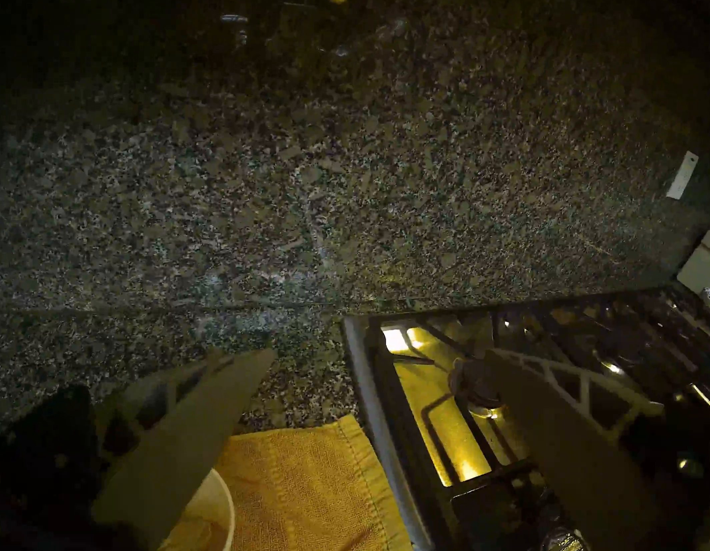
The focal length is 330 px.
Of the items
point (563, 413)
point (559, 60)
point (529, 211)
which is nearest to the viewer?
point (563, 413)

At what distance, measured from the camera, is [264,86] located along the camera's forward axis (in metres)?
0.311

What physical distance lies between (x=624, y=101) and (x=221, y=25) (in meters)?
0.576

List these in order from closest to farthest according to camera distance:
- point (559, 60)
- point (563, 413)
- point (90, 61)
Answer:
point (563, 413)
point (90, 61)
point (559, 60)

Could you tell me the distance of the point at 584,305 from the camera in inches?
22.18

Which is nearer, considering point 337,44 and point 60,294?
point 337,44

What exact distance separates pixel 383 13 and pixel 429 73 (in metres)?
0.083

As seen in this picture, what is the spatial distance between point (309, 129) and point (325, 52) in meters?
0.079

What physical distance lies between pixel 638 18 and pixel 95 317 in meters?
0.880

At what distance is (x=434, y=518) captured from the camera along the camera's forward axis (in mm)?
257

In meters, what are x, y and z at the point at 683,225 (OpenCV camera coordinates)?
(0.860, -0.127, 0.672)

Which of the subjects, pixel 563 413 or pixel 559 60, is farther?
pixel 559 60

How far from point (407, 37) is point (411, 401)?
15.56 inches

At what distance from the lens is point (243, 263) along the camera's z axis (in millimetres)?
424

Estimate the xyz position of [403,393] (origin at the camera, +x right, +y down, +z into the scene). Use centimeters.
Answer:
(5.3, 13.2, 35.5)

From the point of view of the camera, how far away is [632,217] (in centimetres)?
58.8

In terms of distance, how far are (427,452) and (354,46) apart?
41.2 centimetres

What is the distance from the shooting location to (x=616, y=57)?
0.369 m

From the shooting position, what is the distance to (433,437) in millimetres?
322

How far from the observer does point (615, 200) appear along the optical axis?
541 mm

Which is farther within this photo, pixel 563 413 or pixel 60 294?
pixel 60 294

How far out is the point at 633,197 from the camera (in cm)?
55.2

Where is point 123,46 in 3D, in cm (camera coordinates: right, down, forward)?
(-22.0, -21.1, 25.2)
